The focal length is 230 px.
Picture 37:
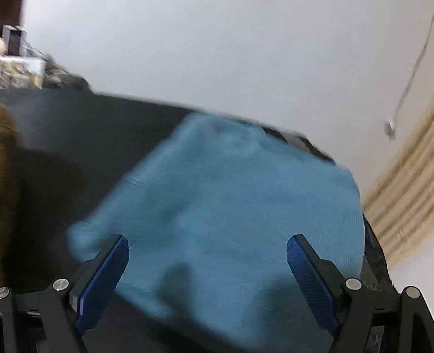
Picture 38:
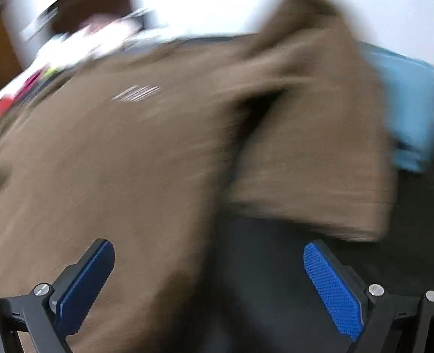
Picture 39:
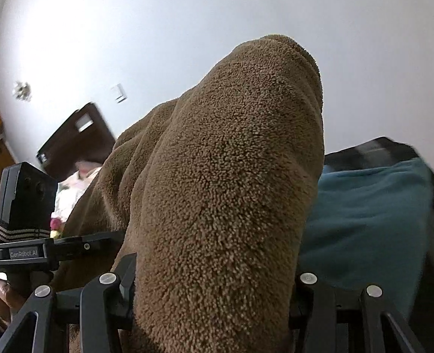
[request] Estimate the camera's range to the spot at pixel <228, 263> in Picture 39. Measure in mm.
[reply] 65
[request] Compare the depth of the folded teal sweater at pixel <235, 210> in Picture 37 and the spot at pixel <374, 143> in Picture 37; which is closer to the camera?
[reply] folded teal sweater at pixel <235, 210> in Picture 37
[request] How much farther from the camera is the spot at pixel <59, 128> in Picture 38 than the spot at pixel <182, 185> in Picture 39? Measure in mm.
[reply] 210
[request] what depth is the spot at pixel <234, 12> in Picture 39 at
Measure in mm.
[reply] 642
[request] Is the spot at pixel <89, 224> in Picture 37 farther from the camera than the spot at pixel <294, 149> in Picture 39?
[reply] yes
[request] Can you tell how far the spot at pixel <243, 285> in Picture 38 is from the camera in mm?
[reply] 132
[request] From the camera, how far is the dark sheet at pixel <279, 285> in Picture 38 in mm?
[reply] 129
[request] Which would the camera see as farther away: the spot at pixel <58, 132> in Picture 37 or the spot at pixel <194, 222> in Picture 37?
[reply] spot at pixel <58, 132> in Picture 37
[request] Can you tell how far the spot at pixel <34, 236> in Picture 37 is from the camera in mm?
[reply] 151
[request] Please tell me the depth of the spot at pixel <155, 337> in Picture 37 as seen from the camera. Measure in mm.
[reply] 132
